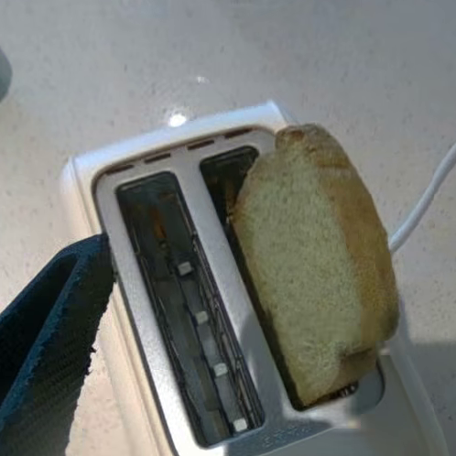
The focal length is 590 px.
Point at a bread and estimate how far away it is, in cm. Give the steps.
Position in the image: (313, 263)
Edges: (274, 145), (361, 378)
Size in the image = √((361 - 274)² + (378 - 145)²) = 249 px
Physical size ≈ 9.5 cm
Distance from the camera = focal length × physical size / size in the image = 590 × 9.5 / 249 = 22.5 cm
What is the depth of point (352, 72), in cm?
51.1
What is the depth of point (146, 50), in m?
0.508
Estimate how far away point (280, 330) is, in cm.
25.6
